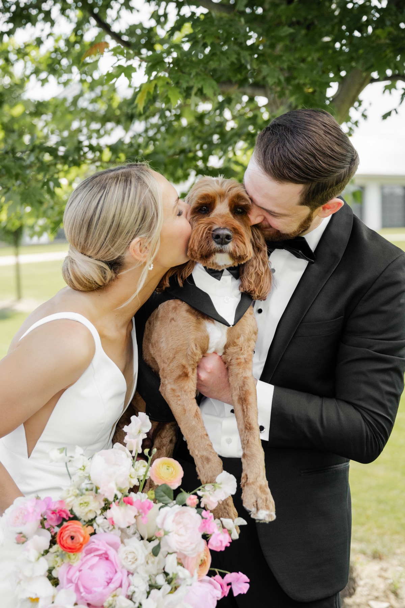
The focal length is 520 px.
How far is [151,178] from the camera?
2.20m

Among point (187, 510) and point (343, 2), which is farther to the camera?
point (343, 2)

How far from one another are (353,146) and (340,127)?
150mm

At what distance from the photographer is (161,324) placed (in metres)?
2.31

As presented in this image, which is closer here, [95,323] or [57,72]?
[95,323]

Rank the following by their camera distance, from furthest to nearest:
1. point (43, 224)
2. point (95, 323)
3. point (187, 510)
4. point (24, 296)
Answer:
1. point (24, 296)
2. point (43, 224)
3. point (95, 323)
4. point (187, 510)

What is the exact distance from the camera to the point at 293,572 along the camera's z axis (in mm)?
2154

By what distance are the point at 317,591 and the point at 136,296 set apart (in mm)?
1459

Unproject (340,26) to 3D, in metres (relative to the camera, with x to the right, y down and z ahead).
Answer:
(1.02, -2.06, 3.84)

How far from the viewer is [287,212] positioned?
2303mm

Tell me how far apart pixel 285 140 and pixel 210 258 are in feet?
1.98

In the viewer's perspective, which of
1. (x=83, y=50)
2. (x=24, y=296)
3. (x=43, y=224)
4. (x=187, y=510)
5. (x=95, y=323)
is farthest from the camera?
(x=24, y=296)

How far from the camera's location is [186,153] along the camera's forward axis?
4.59m

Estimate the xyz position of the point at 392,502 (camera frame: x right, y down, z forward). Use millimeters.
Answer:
(2099, 2196, 5727)

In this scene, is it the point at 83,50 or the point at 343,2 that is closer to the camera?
the point at 343,2

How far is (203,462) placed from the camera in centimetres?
206

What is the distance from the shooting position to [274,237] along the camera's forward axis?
99.2 inches

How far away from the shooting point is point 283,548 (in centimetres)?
217

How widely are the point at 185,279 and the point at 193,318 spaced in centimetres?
24

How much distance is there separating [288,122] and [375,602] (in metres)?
3.66

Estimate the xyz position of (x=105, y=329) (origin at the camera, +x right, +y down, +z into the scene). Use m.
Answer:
(-0.41, 0.11, 2.20)

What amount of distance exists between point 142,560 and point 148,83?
278 cm

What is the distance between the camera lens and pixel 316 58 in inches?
153
